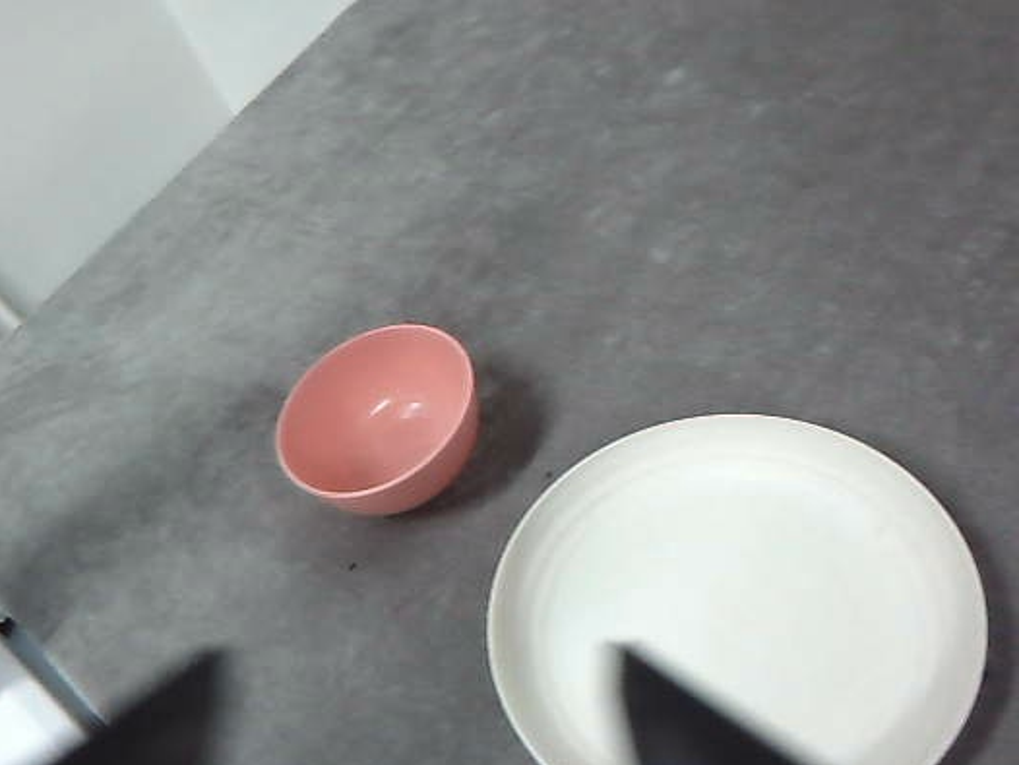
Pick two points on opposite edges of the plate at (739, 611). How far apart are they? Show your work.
Real size ≈ 20.3 cm
Opposite edges: (489, 650), (983, 587)
Apparent size = √((983 - 489)² + (650 - 587)²) = 498 px
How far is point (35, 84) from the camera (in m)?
1.10
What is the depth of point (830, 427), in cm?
43.5
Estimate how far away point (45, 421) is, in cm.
70.9
